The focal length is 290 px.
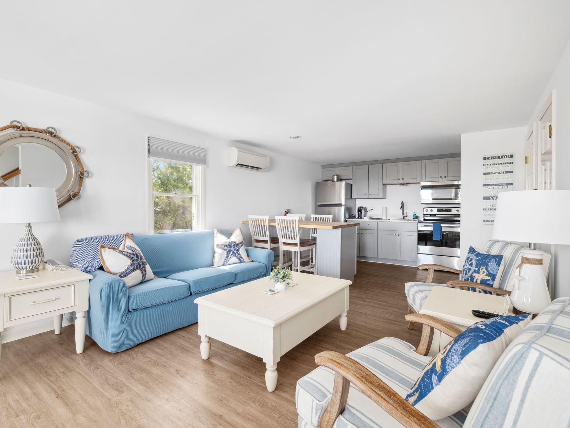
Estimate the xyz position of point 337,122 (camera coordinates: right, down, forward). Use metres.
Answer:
(0.68, -1.19, 3.83)

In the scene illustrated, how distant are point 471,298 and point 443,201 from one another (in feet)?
14.6

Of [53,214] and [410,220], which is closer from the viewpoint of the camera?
[53,214]

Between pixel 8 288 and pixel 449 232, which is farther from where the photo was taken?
pixel 449 232

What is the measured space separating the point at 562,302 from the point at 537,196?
71 centimetres

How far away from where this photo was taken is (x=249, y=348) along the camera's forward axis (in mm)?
2006

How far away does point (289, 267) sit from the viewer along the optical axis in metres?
5.11

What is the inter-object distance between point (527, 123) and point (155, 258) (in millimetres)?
4936

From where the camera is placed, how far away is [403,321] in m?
3.11

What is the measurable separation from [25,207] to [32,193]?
12cm

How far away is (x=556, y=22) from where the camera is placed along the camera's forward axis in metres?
1.77

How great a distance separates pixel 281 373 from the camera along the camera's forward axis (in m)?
2.13

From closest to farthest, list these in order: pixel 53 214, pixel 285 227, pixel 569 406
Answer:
pixel 569 406 < pixel 53 214 < pixel 285 227

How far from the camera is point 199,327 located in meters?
2.29

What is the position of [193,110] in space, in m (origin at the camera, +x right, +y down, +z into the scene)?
(-1.04, -1.18, 3.34)

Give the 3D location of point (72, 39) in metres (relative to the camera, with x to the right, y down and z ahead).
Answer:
(-1.40, -1.15, 1.92)

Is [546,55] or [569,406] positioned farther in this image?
[546,55]

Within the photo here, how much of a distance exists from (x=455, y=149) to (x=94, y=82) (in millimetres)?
5656

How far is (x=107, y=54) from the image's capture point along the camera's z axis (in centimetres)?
210

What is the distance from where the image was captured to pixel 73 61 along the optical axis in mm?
2220

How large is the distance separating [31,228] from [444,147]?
598 cm

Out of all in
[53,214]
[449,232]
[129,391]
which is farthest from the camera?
[449,232]

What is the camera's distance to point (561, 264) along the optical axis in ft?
6.59
